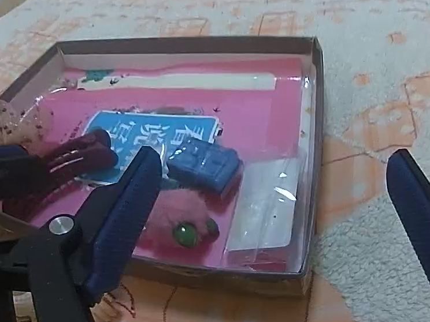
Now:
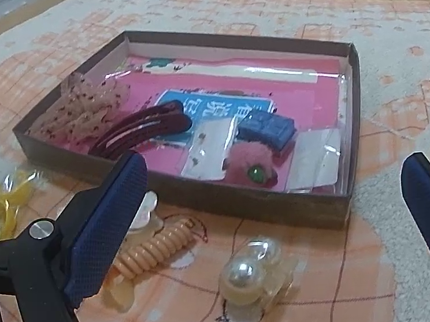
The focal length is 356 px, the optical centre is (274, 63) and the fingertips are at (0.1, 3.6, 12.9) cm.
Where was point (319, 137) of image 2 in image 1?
[271, 172]
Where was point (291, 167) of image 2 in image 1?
[233, 218]
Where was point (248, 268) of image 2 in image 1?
out of view
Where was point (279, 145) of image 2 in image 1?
[217, 187]
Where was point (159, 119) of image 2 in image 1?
[81, 155]
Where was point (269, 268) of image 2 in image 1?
out of view
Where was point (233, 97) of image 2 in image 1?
[171, 116]
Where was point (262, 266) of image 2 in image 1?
out of view
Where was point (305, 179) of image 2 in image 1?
[249, 237]
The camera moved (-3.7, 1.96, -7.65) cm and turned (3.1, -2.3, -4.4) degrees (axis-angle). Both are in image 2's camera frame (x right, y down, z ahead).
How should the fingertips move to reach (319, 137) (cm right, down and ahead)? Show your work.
Match in image 1: (271, 172)
Lens distortion: small
Without the rotation = (271, 172) rotated by (-3.1, 2.3, 4.4) degrees = (276, 193)
Parallax in y = 193 - 137 = 56 px
Pixels from centre = 193 - 63 = 130 px
Depth = (focal length · move down - pixels from centre · move ahead) / parallax = (356 · 1.96 - 130 · (-7.65)) / 56 = (697.76 - (-994.5)) / 56 = 1692.26 / 56 = 30.2 cm
Right of the camera ≈ 3.9 cm
Down from the camera ≈ 6.5 cm
Offset = (right, down, depth) - fingertips = (3.9, 6.5, 30.2) - (0.1, 3.6, 12.9) = (3.8, 2.9, 17.3) cm
Is that point where the fingertips would close? no
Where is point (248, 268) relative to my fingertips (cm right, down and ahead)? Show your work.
Match in image 1: out of view, so can't triangulate
Depth ≈ 17.3 cm
Right of the camera ≈ -1.4 cm
Down from the camera ≈ 11.4 cm
Offset = (right, down, depth) - fingertips = (-1.4, 11.4, 17.3) - (0.1, 3.6, 12.9) = (-1.5, 7.8, 4.4) cm
Is that point where the fingertips would close? no
